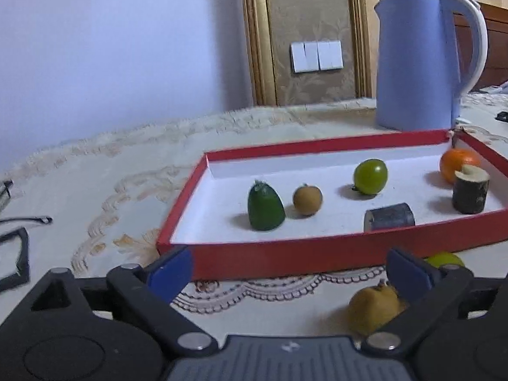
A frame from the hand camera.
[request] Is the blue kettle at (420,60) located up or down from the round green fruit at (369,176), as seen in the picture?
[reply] up
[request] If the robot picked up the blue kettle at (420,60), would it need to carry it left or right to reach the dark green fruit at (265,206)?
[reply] left
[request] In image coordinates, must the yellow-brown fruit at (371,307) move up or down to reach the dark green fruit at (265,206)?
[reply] up
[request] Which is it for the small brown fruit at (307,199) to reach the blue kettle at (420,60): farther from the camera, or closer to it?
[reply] farther
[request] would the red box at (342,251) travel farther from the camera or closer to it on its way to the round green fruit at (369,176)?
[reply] farther
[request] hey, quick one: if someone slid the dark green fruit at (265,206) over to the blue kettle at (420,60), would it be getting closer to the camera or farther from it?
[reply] farther
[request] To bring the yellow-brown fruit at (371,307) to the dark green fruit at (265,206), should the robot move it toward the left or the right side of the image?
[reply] left
